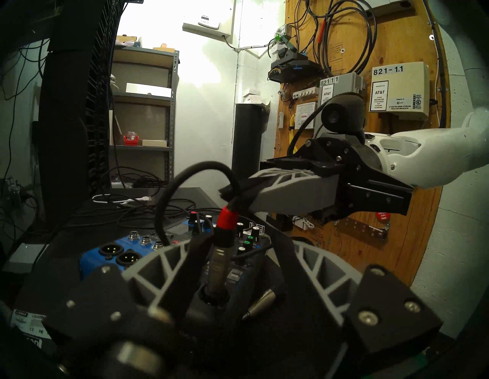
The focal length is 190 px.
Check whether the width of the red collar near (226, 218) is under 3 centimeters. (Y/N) Y
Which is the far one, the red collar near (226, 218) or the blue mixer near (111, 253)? The blue mixer
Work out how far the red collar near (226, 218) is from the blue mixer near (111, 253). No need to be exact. 12 centimeters
